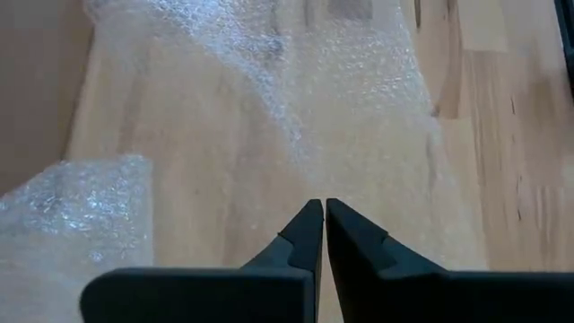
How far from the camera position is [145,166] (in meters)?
0.249

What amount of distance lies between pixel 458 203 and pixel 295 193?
0.448ft

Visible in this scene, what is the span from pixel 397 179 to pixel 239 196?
0.135 m

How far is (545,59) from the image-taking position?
27.2 centimetres

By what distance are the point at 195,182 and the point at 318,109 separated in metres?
0.125

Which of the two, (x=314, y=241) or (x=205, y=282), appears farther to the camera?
(x=314, y=241)

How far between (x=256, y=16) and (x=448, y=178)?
0.234m

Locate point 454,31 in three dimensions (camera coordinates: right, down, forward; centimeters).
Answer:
(16.0, -12.9, 28.0)

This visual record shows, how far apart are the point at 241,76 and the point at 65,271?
0.708 feet

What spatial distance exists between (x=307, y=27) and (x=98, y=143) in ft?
0.722

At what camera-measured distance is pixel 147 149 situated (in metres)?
0.253

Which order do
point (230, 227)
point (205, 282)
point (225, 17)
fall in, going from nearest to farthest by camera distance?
1. point (205, 282)
2. point (230, 227)
3. point (225, 17)

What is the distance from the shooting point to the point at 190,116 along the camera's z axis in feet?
0.854

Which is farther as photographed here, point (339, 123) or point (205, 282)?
point (339, 123)

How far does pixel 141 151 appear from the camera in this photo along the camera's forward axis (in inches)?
9.95

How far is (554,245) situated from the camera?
0.233 m

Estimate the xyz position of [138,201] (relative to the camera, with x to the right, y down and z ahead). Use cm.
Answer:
(-12.6, 3.1, 24.2)

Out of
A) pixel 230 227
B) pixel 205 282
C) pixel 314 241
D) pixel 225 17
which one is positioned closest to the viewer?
pixel 205 282

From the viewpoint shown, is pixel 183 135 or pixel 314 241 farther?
pixel 183 135

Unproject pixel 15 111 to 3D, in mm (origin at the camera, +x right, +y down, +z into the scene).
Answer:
(-244, -47, 257)

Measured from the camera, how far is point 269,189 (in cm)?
24.4

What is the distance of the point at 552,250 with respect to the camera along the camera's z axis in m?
0.232

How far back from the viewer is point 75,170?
0.247 m
